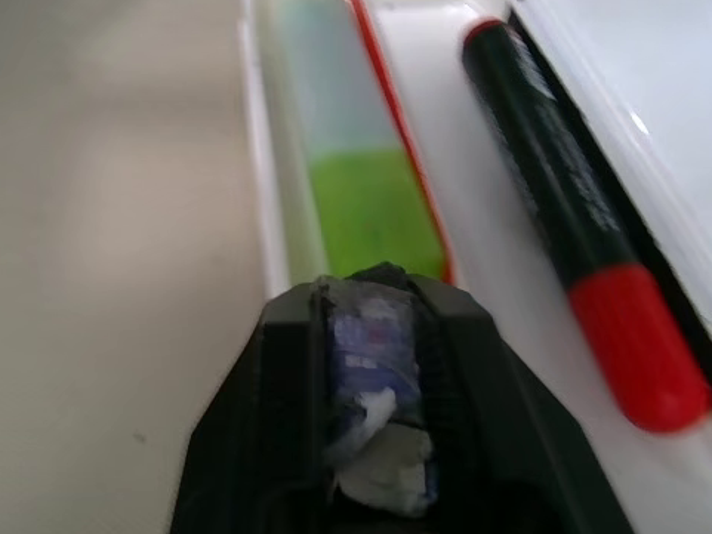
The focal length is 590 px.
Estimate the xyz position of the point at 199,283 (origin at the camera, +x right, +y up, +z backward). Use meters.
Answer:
(-0.041, -0.004, -0.152)

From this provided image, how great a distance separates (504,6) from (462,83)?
0.037m

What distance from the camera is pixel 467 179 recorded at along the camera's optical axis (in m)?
0.180

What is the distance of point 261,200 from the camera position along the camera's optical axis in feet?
0.553

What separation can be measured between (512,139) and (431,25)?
75 mm

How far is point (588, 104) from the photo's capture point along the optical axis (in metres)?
0.186

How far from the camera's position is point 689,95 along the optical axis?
0.540 feet

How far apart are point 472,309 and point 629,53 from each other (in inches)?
5.62

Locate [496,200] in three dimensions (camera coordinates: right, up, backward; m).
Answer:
(0.041, 0.020, -0.176)

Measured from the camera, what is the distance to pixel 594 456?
6.2 centimetres

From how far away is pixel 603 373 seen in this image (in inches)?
5.62

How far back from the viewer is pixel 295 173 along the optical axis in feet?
0.568

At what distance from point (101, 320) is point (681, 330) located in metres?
0.139

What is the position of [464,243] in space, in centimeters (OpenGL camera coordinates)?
(3.0, 0.7, -16.6)

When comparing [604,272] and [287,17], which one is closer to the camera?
[604,272]

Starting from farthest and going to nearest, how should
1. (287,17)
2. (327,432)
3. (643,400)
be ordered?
(287,17) → (643,400) → (327,432)

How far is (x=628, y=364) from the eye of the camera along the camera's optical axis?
0.447 feet

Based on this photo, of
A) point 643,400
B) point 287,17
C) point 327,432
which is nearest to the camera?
point 327,432

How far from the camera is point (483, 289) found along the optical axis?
158 mm

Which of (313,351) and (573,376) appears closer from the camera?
(313,351)

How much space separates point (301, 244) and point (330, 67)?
6.0cm

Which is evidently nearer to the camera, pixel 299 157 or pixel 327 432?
pixel 327 432
